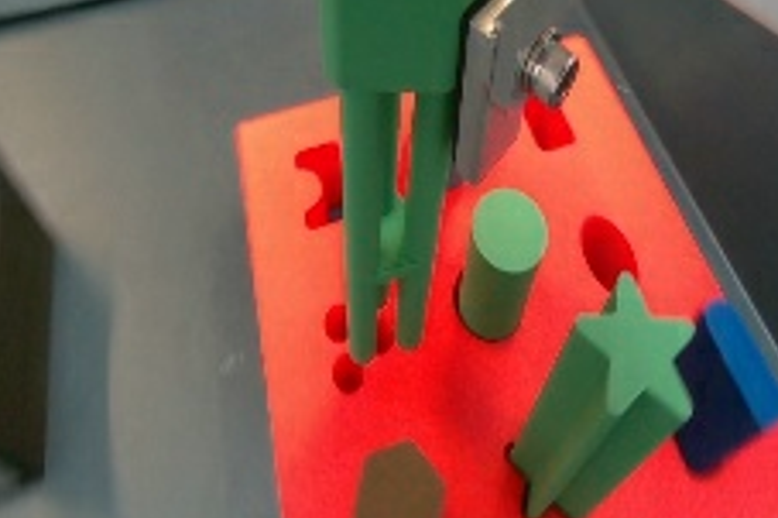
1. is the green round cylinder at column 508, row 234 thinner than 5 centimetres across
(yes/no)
yes
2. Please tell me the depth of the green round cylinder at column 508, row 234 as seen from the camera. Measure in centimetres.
22.8 centimetres
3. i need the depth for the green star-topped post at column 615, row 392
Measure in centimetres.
14.6 centimetres
